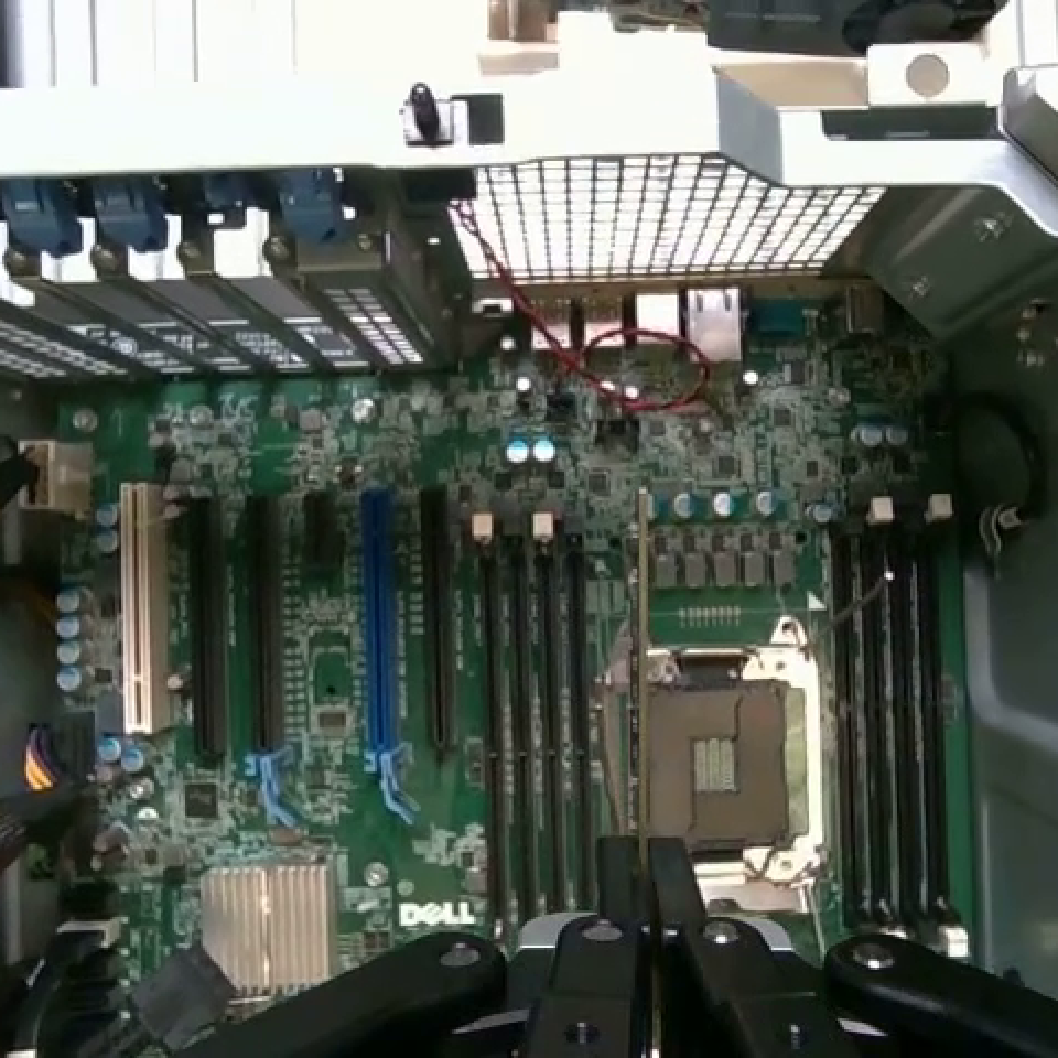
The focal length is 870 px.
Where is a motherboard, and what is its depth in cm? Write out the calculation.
Position in the image: (362, 660)
Edges: (61, 691), (957, 611)
Apparent size = √((957 - 61)² + (691 - 611)²) = 900 px
Actual size ≈ 31.7 cm
Depth = focal length × actual size / apparent size = 870 × 31.7 / 900 = 30.6 cm
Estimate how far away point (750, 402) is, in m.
0.313
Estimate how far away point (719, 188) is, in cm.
20.3
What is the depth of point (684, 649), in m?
0.306
